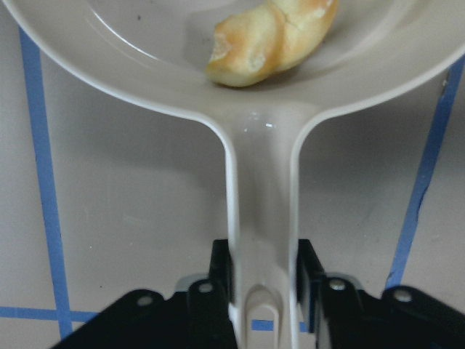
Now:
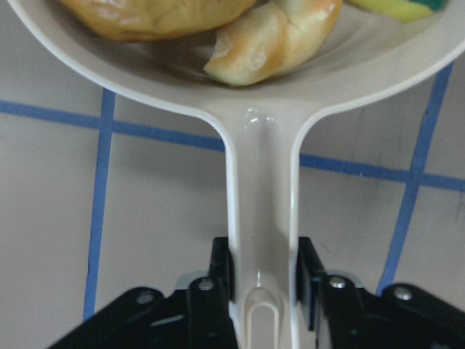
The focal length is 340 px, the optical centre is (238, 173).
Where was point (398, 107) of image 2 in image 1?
[359, 200]
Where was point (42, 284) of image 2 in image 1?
out of view
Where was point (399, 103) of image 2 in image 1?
[361, 196]
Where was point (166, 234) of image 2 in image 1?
hidden
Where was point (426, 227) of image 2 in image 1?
hidden
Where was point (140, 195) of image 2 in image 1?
[102, 302]
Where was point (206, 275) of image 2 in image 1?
on the gripper
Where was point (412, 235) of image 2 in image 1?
hidden
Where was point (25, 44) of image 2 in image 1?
out of view
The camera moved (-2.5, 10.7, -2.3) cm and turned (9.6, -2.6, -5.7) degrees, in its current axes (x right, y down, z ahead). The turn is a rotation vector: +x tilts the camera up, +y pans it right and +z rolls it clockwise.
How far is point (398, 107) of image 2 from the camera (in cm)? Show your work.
Match in image 1: (359, 200)
Lens distortion: small
Without the rotation = (359, 200) rotated by (-9.6, 2.6, 5.7) degrees = (374, 273)
Disparity in y = 273 - 107 = 166 px
Pixels from centre = 273 - 173 = 100 px
Depth = (focal length * move down - pixels from centre * move ahead) / disparity = (340 * 10.7 - 100 * (-2.3)) / 166 = (3638 - (-230)) / 166 = 3868 / 166 = 23.3 cm
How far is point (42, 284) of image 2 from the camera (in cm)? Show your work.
Match in image 1: out of view, so can't triangulate
Depth ≈ 27.1 cm
